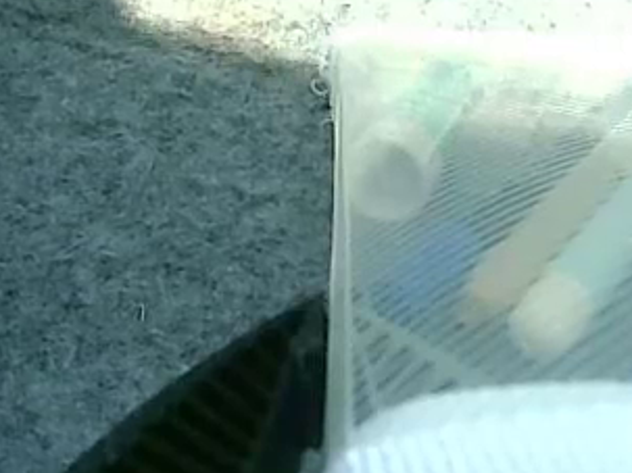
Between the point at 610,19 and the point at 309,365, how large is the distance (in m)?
0.189

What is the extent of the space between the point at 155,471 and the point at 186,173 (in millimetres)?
185

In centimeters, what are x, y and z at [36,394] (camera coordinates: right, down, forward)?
(-8.0, 4.5, 27.7)

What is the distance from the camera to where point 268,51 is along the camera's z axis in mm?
278

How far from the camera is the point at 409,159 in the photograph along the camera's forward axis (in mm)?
243

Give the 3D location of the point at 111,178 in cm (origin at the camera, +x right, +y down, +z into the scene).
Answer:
(-6.0, -1.7, 27.9)

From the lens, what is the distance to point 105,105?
0.281m

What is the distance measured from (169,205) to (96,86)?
0.042 meters

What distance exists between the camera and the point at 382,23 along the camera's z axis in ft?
0.906

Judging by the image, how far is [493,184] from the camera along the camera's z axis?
0.774ft

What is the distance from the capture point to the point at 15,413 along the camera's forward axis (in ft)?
0.910

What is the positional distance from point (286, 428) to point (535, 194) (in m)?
0.136

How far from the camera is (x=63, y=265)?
279 millimetres

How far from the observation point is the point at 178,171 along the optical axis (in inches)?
10.95

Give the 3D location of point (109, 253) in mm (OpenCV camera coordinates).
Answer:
(-60, 5, 278)

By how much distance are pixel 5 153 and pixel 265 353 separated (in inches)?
7.25

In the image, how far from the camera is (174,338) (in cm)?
27.5
